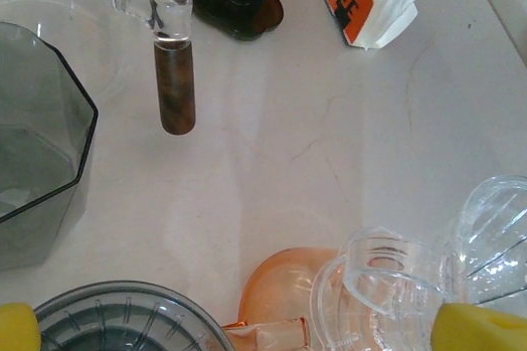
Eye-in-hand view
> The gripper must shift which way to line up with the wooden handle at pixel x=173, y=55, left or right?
left
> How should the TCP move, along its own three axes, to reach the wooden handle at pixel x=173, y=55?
0.031 m to the left / 0.040 m up / 0.143 m forward.
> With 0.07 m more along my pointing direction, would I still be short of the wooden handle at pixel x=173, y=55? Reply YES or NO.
YES.
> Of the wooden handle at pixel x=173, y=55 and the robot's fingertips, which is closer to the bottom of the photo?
The robot's fingertips.
